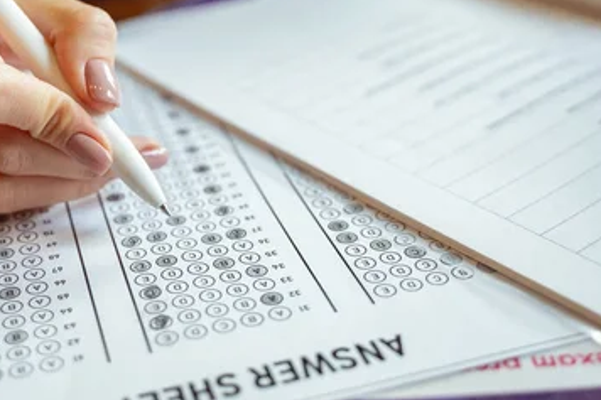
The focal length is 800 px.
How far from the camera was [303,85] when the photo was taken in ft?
1.49

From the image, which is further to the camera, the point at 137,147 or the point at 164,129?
the point at 164,129

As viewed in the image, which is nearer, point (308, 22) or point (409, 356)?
point (409, 356)

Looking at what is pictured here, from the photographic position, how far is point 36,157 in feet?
1.06

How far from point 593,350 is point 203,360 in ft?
0.42

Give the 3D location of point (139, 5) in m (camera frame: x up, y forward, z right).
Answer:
(0.16, 0.65, -0.13)

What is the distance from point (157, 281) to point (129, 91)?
195mm

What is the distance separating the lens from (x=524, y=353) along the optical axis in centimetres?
27

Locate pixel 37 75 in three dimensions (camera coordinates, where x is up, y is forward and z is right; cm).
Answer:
(5, 33, -11)

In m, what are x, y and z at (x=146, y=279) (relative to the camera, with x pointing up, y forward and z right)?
(-0.03, 0.30, -0.06)

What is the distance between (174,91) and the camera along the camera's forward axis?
452mm

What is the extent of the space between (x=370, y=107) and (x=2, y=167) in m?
0.19

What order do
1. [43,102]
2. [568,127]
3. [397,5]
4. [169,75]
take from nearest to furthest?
[43,102] < [568,127] < [169,75] < [397,5]

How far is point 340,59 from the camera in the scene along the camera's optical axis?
0.48 metres

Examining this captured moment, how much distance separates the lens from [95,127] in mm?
313

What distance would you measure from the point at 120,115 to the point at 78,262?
0.15 m

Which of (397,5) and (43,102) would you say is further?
(397,5)

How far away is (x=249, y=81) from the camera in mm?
460

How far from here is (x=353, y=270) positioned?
1.00 feet

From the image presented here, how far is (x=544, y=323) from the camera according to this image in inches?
11.0

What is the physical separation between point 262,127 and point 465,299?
159 millimetres

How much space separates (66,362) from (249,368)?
0.06m

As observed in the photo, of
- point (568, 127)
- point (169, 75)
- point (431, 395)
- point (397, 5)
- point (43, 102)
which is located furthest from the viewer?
point (397, 5)
